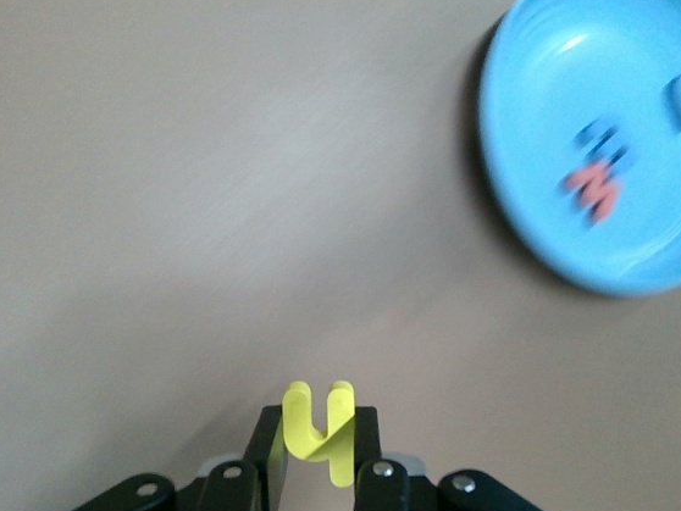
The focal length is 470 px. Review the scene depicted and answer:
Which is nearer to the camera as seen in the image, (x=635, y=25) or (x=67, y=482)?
(x=67, y=482)

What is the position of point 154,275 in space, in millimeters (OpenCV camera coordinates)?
(-92, 10, 235)

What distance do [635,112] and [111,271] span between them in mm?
322

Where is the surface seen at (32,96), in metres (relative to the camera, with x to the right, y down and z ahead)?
(-0.145, -0.075, 0.224)

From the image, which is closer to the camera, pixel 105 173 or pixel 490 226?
pixel 105 173

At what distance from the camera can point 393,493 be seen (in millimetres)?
106

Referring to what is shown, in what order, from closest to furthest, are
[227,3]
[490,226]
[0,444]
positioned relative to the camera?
[0,444] < [227,3] < [490,226]

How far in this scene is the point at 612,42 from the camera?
29.3 centimetres

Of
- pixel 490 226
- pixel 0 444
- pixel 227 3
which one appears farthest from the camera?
pixel 490 226

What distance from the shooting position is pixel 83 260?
228mm

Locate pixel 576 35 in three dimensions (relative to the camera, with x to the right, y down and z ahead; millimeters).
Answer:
(146, -136, 287)

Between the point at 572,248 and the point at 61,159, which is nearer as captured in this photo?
the point at 61,159

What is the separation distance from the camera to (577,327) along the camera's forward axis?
0.288 meters

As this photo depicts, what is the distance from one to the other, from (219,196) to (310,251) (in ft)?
0.179

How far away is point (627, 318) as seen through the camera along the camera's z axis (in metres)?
0.296

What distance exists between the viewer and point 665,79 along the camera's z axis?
0.302m

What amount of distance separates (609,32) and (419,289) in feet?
0.674

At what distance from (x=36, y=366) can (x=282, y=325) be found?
0.382 ft

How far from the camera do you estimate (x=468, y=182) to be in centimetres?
27.3

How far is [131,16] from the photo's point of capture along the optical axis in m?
0.234

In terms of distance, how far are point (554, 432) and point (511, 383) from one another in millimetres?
43

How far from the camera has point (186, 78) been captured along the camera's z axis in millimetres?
240

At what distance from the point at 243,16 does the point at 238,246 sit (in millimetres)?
120
